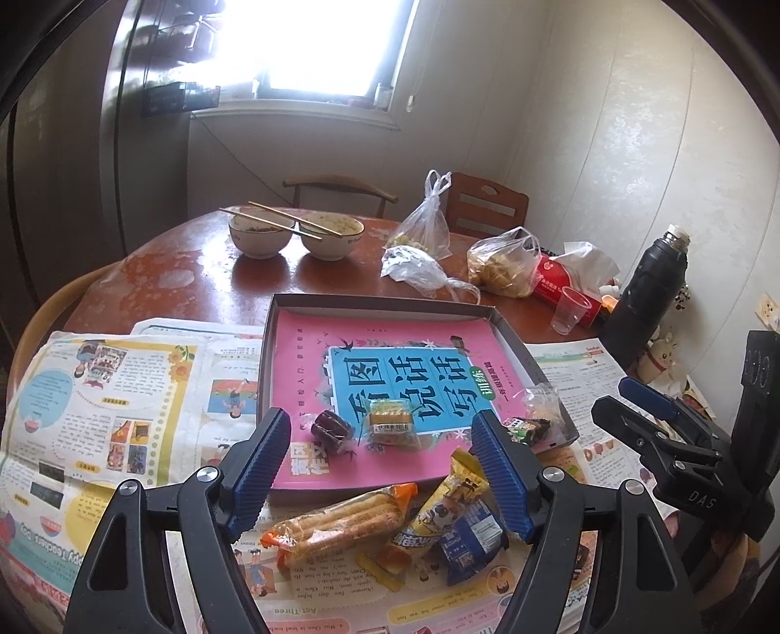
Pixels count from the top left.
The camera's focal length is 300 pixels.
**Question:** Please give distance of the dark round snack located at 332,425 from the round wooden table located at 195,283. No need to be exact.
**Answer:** ~316 mm

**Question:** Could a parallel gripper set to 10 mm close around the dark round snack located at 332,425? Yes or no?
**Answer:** No

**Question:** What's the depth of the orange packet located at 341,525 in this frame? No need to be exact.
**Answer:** ~157 mm

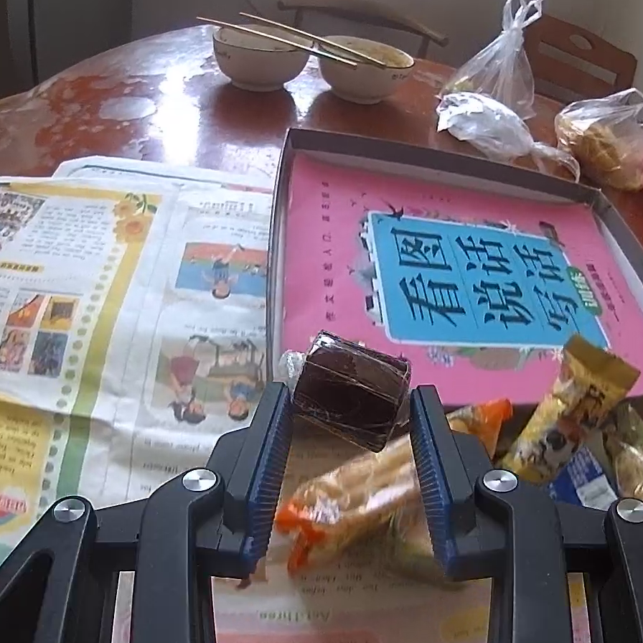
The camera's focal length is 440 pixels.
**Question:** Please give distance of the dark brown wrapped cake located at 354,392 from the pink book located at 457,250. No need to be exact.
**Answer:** ~207 mm

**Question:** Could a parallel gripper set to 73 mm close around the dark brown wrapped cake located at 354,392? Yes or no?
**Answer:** Yes

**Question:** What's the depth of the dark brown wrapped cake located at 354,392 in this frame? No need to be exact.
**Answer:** ~123 mm

